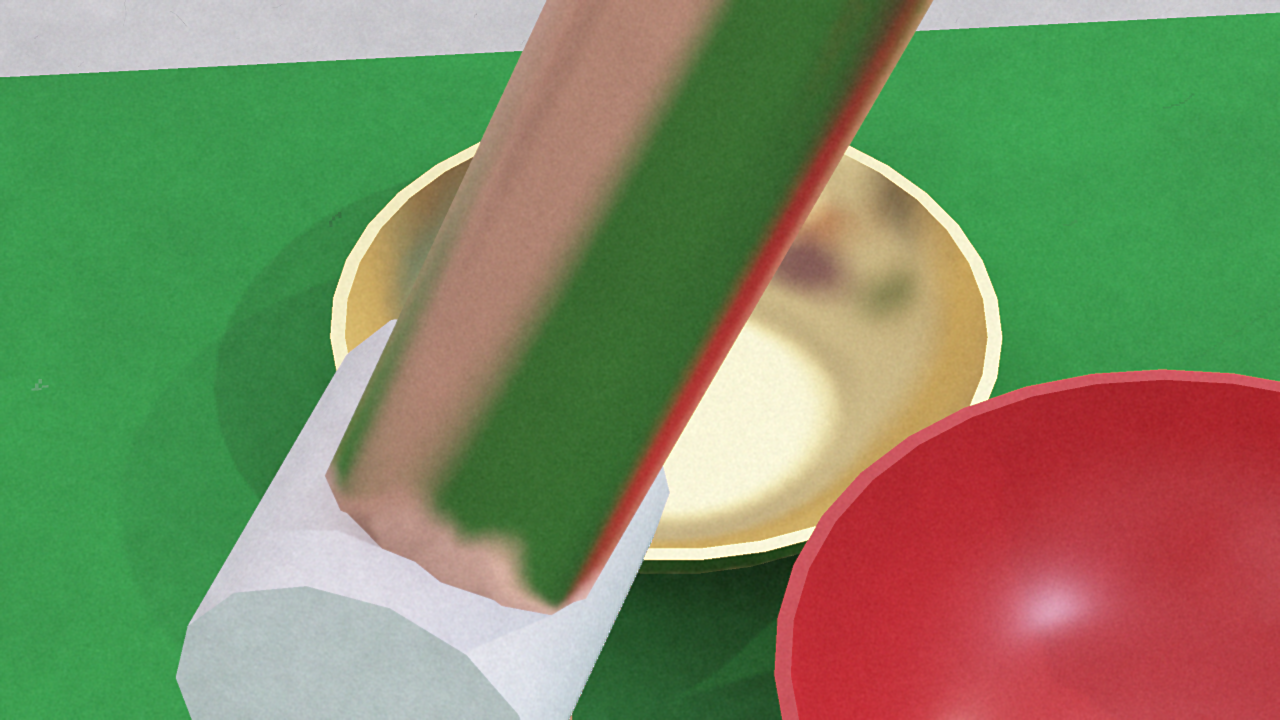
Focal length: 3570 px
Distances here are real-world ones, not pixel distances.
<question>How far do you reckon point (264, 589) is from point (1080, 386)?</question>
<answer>27.3 centimeters</answer>
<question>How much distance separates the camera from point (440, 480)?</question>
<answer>46.6 centimeters</answer>
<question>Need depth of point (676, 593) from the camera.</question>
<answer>74.0 centimeters</answer>
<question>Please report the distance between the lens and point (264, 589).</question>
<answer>47.8 centimeters</answer>
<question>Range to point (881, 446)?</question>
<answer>75.8 centimeters</answer>
